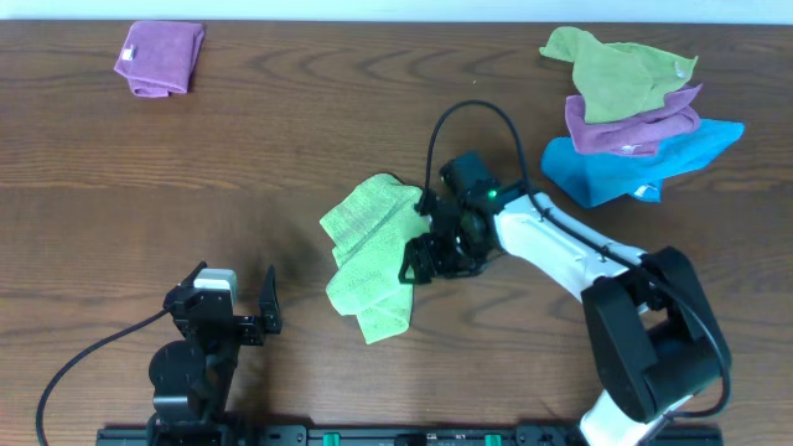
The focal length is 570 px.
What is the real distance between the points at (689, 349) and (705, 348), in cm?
1.4
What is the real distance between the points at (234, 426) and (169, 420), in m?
0.11
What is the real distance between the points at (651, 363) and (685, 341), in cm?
4.2
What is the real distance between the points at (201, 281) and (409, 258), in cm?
29.0
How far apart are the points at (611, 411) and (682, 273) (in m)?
0.20
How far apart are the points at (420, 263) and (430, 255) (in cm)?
2.1
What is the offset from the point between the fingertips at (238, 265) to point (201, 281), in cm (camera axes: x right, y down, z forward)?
-4.8, 2.1, -0.8
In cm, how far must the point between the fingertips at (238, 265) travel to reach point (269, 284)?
6.7
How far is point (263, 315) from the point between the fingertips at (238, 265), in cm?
9.3
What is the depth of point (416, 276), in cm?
79.0
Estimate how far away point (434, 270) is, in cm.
76.9
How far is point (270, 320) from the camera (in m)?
0.72
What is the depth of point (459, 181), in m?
0.74
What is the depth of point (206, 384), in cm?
59.7
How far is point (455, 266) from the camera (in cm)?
78.9
